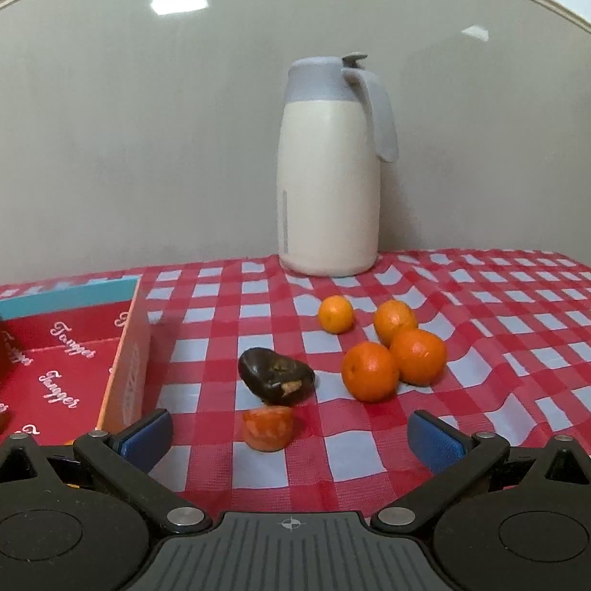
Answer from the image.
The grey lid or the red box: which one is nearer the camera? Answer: the red box
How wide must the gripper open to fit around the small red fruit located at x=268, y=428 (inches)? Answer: approx. 1.2 in
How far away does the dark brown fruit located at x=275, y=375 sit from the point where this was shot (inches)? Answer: approx. 8.8 in
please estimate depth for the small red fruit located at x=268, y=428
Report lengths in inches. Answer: approx. 7.5 in
